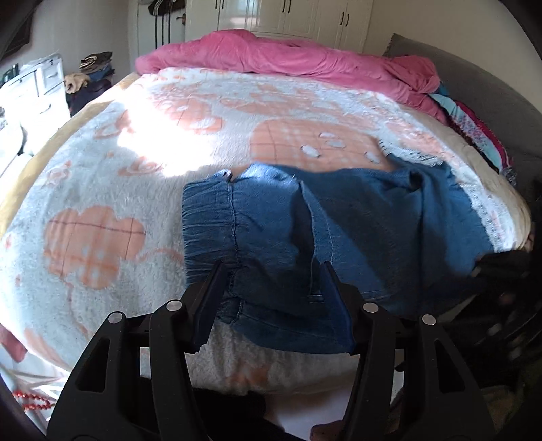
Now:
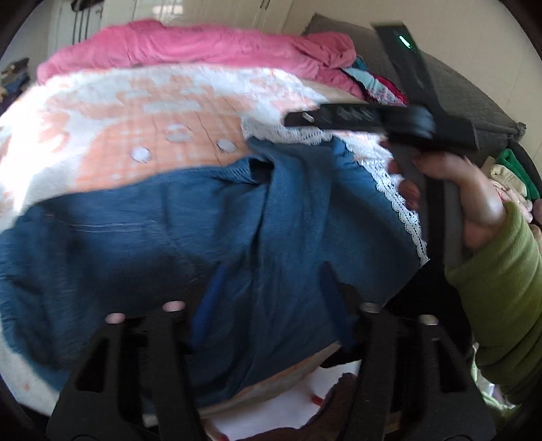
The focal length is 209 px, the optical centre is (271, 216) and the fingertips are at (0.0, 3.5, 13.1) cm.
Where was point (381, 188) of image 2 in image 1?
[474, 207]
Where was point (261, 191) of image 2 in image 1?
[418, 195]
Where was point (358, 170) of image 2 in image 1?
[459, 190]
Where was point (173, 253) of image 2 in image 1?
[378, 227]
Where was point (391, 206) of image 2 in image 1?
[480, 221]
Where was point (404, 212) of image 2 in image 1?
[489, 228]
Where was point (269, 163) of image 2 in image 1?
[418, 175]
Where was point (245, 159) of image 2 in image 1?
[406, 170]
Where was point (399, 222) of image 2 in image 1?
[485, 235]
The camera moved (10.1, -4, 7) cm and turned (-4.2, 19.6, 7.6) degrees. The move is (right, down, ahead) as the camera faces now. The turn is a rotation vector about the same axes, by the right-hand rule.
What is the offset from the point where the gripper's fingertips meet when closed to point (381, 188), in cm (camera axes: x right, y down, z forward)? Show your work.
Match in image 1: (474, 207)
Lens distortion: too large to triangulate
Depth by eye ≈ 29.2 cm
Right of the camera ≈ 17.3 cm
Down from the camera ≈ -4.3 cm
From the fingertips = (right, down, depth) − fingertips = (17.3, -4.3, 29.2) − (0.0, 3.5, 13.1) = (17.3, -7.8, 16.1) cm
Would closing now pinch that exact spot? no
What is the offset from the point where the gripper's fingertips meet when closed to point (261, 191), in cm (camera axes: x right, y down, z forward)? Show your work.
Match in image 1: (418, 195)
Lens distortion: too large to triangulate
Depth by eye ≈ 19.2 cm
Right of the camera = (x − centre x) × depth ÷ focal length = (261 − 271) × 19.2 ÷ 209 = -0.9 cm
Down from the camera = (y − centre y) × depth ÷ focal length = (191 − 216) × 19.2 ÷ 209 = -2.3 cm
From the fingertips = (right, down, depth) − fingertips = (-0.9, -2.3, 19.2) − (0.0, 3.5, 13.1) = (-0.9, -5.8, 6.1) cm
Would closing now pinch that exact spot? no
